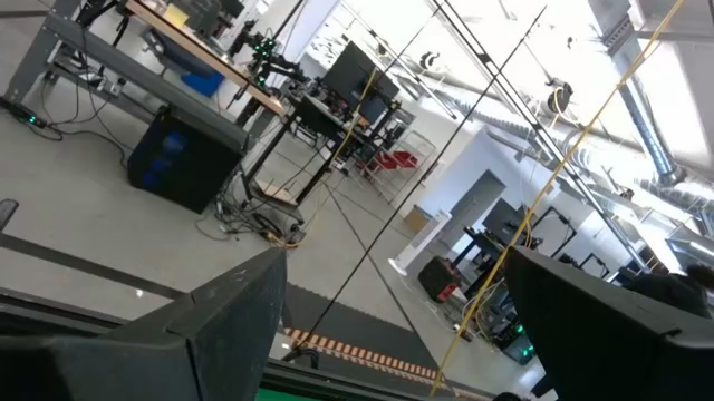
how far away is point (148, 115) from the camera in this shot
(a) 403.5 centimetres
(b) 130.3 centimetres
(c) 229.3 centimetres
c
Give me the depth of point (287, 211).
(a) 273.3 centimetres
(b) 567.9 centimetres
a
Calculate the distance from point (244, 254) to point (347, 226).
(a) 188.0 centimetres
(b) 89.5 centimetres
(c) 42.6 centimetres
a
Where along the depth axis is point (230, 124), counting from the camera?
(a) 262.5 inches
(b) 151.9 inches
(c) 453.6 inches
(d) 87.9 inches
d
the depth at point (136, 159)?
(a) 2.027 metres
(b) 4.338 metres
a
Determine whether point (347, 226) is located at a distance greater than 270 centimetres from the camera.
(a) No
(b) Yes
b
